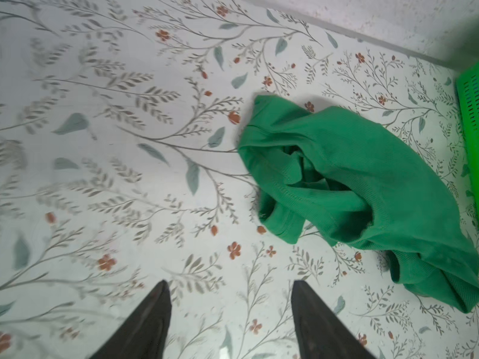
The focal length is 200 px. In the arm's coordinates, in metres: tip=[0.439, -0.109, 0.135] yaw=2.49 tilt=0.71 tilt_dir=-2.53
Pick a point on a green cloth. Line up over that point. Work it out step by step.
Green cloth: pixel (337, 173)
Where the gripper would land: (201, 253)
Gap right in the picture ~ 0.156 m
Gap up in the picture ~ 0.084 m
Picture right, in the arm's axes = (cos(yaw), sin(yaw)) = (cos(2.49), sin(2.49)) = (-0.795, 0.606)
Picture up, in the arm's axes = (-sin(yaw), cos(yaw)) = (-0.606, -0.795)
Move = gap right * picture right + gap up * picture up = 0.156 * (-0.795, 0.606) + 0.084 * (-0.606, -0.795) = (-0.175, 0.028) m
New position = tip + move = (0.439, -0.109) + (-0.175, 0.028) = (0.264, -0.081) m
Distance to move = sqrt((-0.175)**2 + 0.028**2) = 0.177 m
Already lined up (within 0.02 m)? 0.177 >= 0.02, so no
